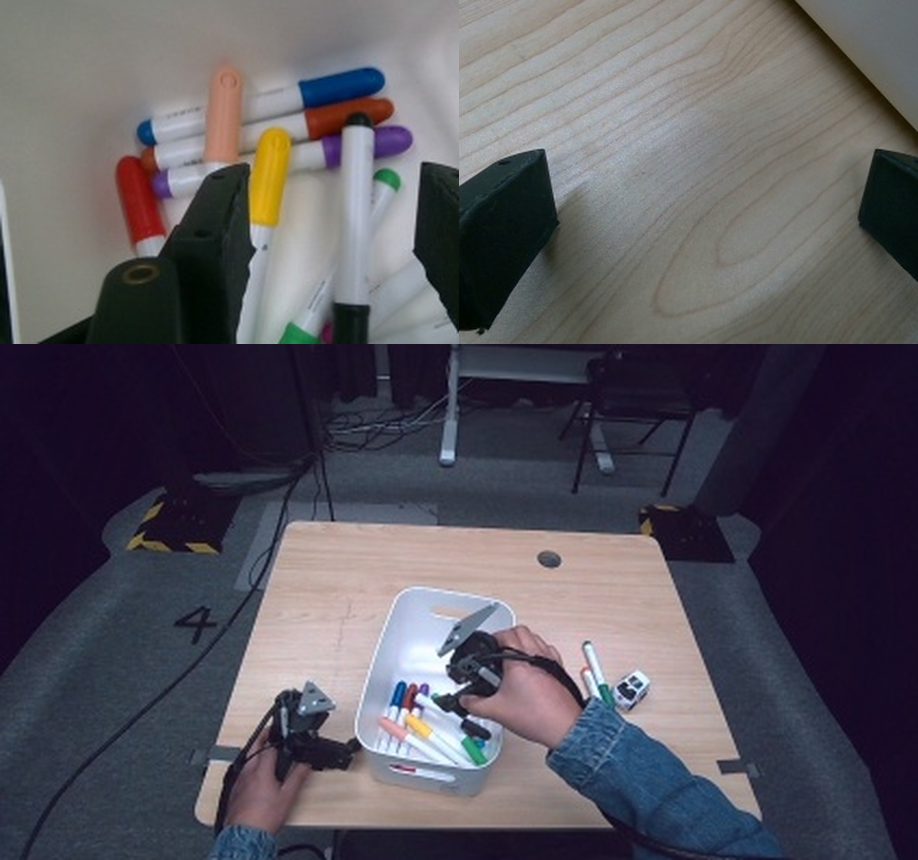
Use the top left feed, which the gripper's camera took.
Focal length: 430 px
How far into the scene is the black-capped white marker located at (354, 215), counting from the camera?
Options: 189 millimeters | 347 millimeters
189 millimeters
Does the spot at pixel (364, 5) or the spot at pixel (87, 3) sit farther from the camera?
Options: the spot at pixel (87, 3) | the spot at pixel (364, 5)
the spot at pixel (364, 5)
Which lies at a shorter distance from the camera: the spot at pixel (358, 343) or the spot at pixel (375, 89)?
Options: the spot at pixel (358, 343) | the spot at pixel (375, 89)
the spot at pixel (358, 343)
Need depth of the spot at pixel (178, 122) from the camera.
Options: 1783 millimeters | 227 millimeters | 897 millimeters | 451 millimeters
227 millimeters
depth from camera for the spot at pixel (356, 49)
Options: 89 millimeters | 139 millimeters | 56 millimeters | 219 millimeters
219 millimeters
